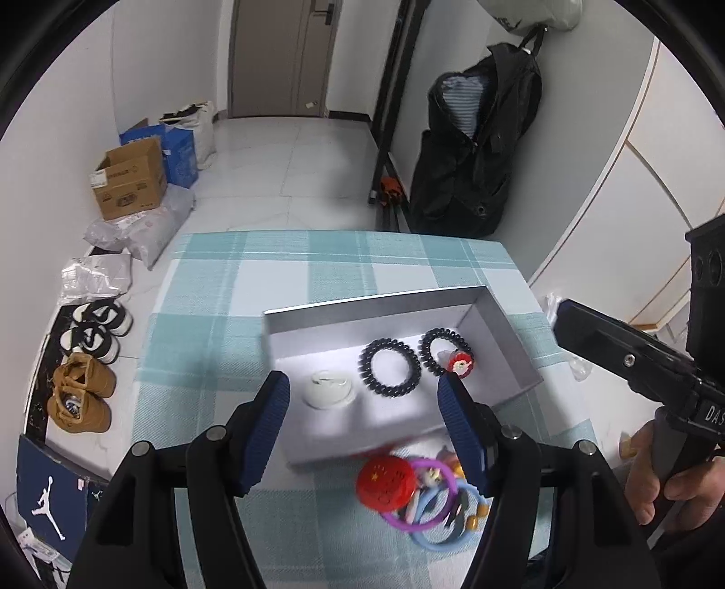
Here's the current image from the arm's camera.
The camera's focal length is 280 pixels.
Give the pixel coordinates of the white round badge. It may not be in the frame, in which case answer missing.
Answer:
<329, 388>
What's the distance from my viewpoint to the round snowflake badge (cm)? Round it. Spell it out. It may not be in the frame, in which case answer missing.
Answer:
missing
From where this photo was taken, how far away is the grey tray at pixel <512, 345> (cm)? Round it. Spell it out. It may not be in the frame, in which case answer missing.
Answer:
Twenty centimetres.
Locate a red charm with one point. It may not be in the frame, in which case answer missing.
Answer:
<459, 364>
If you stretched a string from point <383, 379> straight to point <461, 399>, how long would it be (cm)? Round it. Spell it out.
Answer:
Fourteen centimetres.
